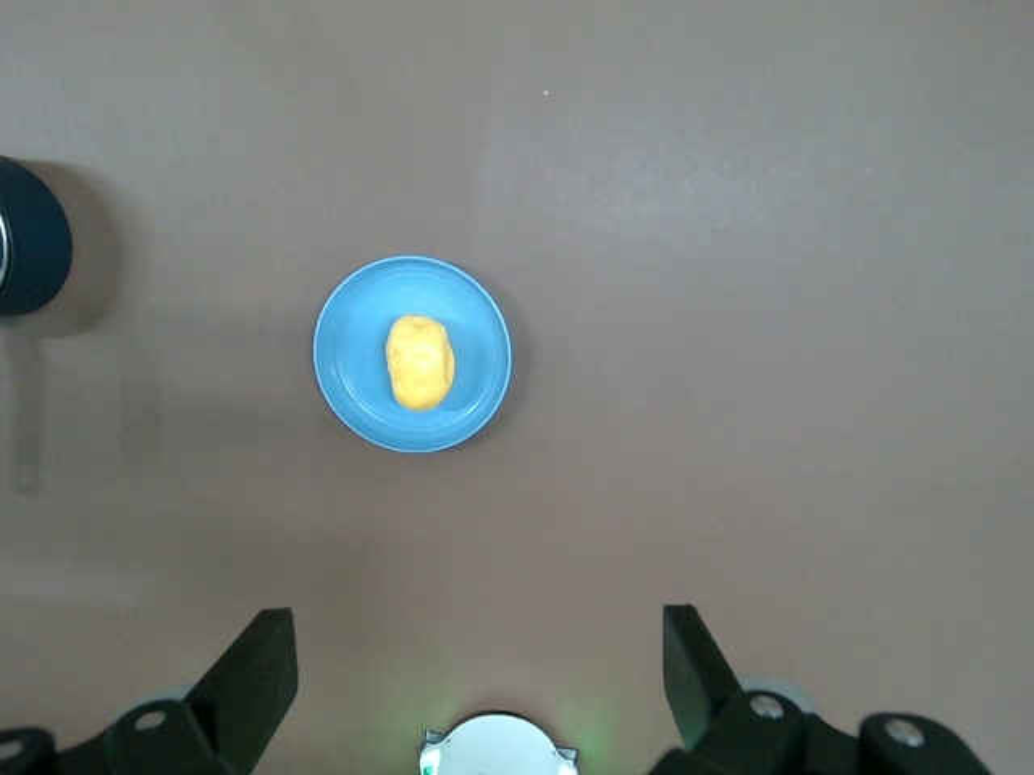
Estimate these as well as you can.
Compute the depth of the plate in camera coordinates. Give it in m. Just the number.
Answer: 0.637
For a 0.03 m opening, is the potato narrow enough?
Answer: No
